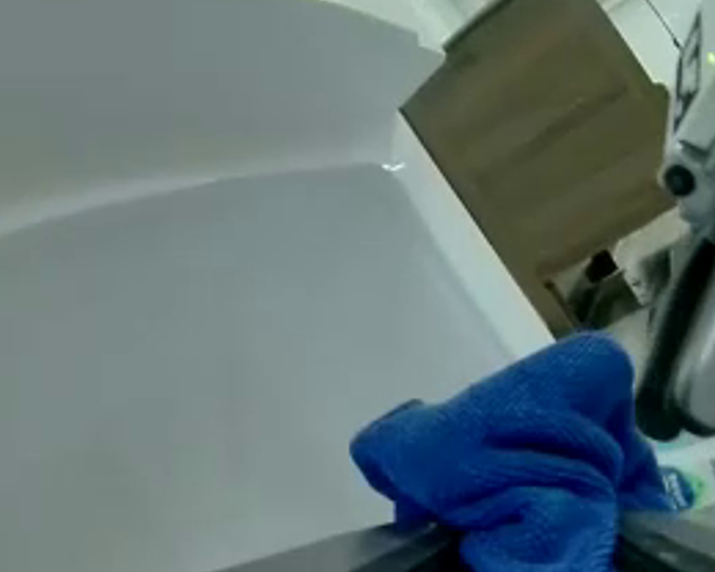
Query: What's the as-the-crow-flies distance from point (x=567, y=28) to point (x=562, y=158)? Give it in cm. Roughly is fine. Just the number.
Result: 26
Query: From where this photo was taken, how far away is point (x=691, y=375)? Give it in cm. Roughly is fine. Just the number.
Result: 9
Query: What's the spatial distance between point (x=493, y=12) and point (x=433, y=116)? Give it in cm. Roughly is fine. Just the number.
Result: 25
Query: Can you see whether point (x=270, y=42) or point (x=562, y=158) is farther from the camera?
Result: point (x=562, y=158)
